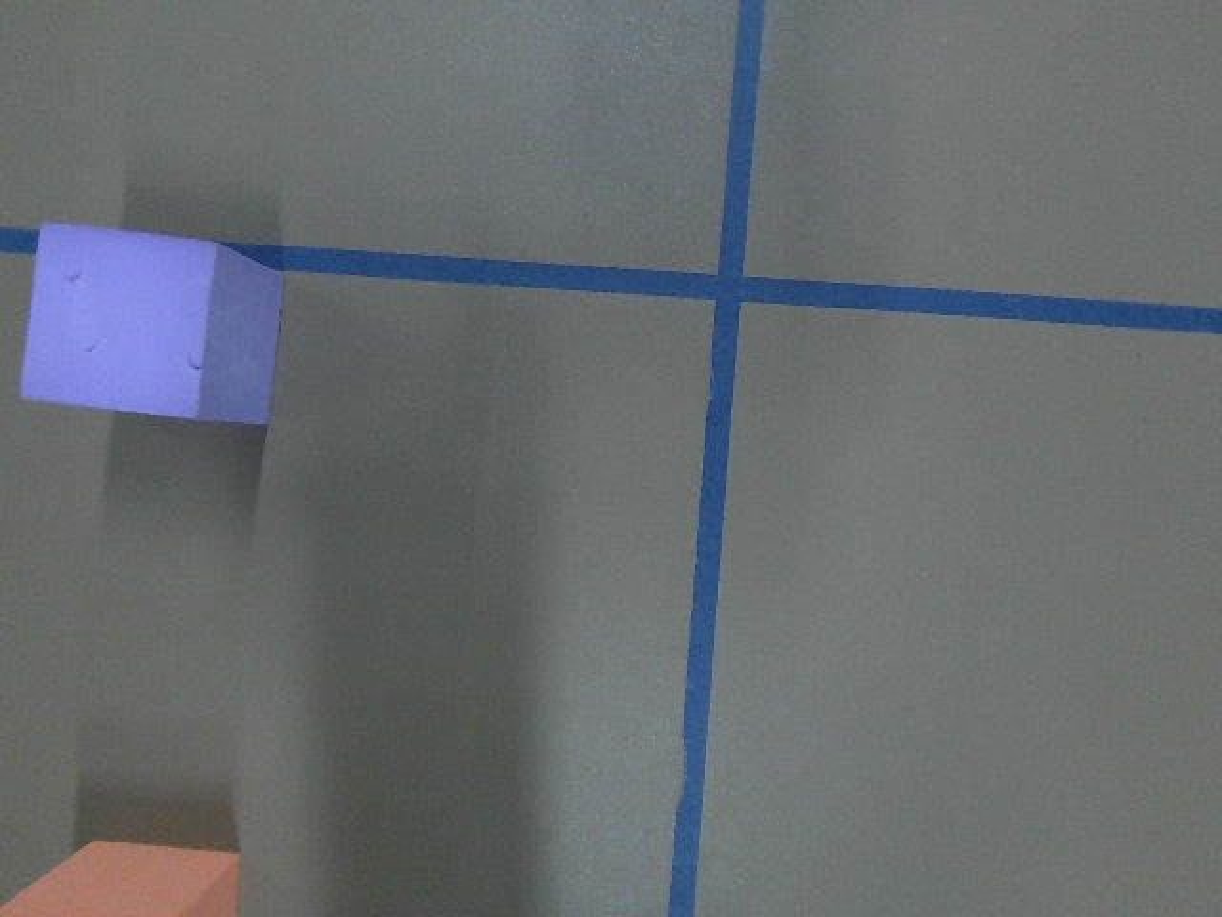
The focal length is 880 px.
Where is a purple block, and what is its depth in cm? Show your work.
Pixel: (151, 321)
Opposite edges: (143, 414), (164, 236)
Apparent span = √((164 - 143)² + (414 - 236)²) = 179 px
Physical span ≈ 6.0 cm
Depth = focal length × physical span / apparent span = 880 × 6.0 / 179 = 29.5 cm
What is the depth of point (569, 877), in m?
0.356
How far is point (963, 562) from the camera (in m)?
0.356
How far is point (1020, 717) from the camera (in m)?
0.356
